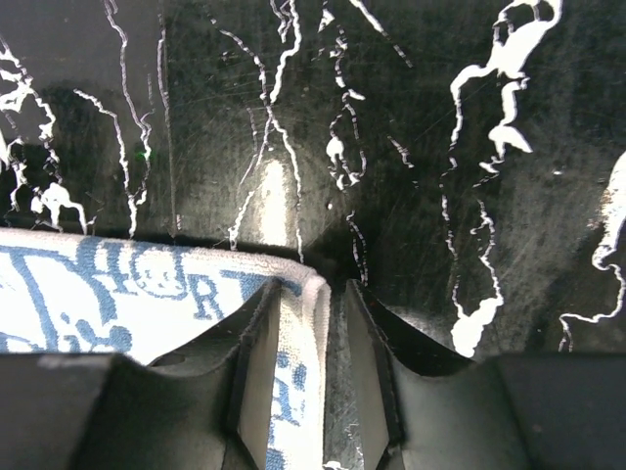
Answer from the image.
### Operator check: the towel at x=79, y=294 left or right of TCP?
Left.

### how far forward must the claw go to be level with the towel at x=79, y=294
0.5in.

